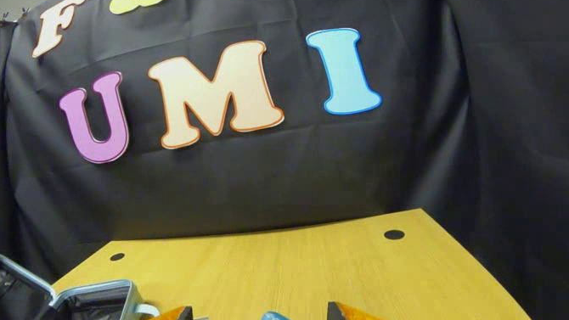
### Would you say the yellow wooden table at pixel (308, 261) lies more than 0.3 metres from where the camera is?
yes

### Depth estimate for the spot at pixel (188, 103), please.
0.792 metres

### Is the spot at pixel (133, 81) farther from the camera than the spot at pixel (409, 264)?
yes

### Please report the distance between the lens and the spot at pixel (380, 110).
0.797 metres

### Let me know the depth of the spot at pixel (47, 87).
0.797 metres

